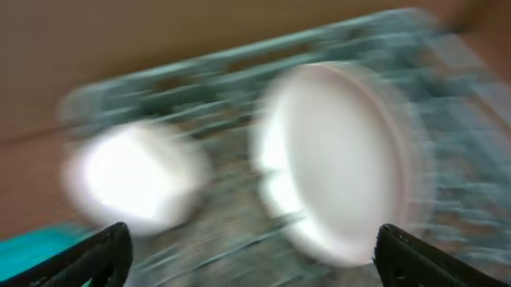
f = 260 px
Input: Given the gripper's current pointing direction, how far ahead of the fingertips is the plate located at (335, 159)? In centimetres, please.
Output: Still 16.5 cm.
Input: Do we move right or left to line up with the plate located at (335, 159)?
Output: Easy: right.
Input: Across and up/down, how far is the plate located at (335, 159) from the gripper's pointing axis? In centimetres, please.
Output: Move the gripper 8.4 cm right and 5.7 cm down.
